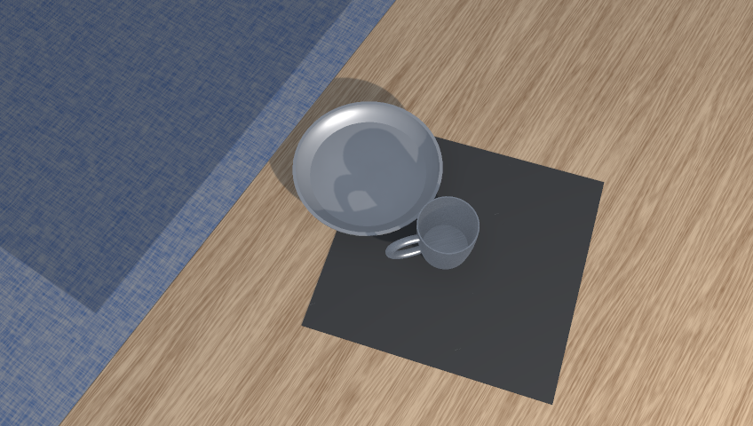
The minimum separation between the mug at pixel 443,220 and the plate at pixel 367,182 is 0.4 in.
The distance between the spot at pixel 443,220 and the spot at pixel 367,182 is 4.3 in.
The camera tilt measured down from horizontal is 66°.
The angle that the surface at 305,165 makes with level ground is 40°.
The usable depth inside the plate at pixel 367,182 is 0.7 in.
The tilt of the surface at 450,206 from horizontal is 87°.
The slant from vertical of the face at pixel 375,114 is 47°.
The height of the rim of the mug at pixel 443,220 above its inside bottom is 2.7 in.
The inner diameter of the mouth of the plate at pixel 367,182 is 7.1 in.
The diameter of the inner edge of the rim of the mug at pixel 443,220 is 2.7 in.
